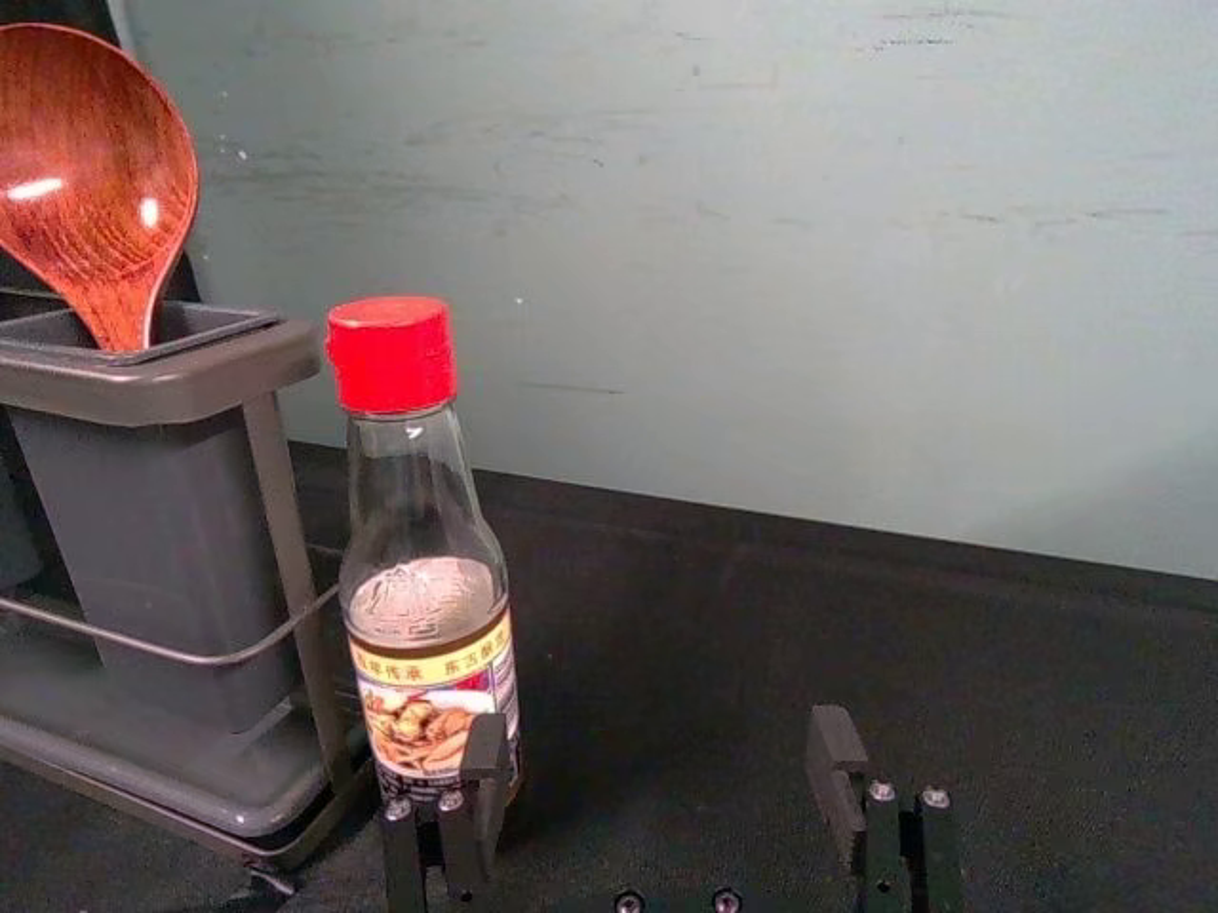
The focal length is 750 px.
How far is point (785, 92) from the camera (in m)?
0.612
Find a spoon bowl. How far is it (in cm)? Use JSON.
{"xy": [99, 170], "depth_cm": 21.7}
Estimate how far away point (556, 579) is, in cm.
38.7
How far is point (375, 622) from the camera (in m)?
0.201
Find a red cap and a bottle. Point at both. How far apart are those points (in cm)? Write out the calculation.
Red cap: pixel (391, 343), depth ≈ 18.2 cm
Bottle: pixel (425, 575), depth ≈ 20.1 cm
Gap in the image plane ≈ 6.0 cm
Depth gap = 20.1 - 18.2 = 1.9 cm
Straight-line distance = √(gap in the image plane² + depth gap²) = √(6.0² + 1.9²) = 6.3 cm
